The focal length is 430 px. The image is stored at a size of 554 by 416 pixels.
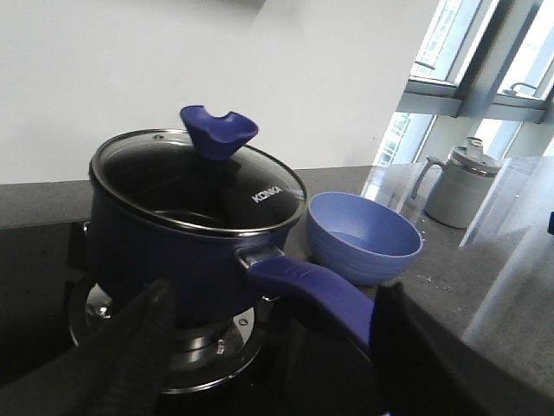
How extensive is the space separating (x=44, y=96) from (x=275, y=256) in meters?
0.356

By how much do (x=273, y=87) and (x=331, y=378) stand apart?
44.7 centimetres

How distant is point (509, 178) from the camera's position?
44.49 inches

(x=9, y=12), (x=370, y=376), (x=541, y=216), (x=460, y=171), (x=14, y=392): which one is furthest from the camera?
(x=541, y=216)

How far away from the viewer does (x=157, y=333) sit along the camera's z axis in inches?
3.65

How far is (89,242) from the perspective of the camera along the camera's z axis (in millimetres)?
331

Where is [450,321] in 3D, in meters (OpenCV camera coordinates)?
(0.206, 0.156, 0.513)

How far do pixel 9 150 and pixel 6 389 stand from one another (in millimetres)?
506

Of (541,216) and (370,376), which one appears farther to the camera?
(541,216)

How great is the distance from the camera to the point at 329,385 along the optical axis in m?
0.378

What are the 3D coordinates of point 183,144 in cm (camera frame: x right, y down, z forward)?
(-8.1, -4.0, 36.6)

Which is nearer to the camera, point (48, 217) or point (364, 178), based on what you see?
point (48, 217)

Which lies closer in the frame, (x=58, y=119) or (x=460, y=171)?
(x=58, y=119)

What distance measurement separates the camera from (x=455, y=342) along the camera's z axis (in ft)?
0.268

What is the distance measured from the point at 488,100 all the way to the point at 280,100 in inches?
52.18

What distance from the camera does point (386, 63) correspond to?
0.815 m

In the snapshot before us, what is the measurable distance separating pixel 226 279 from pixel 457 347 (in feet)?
0.770

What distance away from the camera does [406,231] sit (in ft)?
1.812

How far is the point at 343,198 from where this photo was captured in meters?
0.591

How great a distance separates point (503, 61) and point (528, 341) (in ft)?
4.642

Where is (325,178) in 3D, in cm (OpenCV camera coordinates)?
(8.8, -2.2, 78.9)

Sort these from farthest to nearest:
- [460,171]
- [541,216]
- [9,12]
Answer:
1. [541,216]
2. [460,171]
3. [9,12]

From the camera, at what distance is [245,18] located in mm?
591
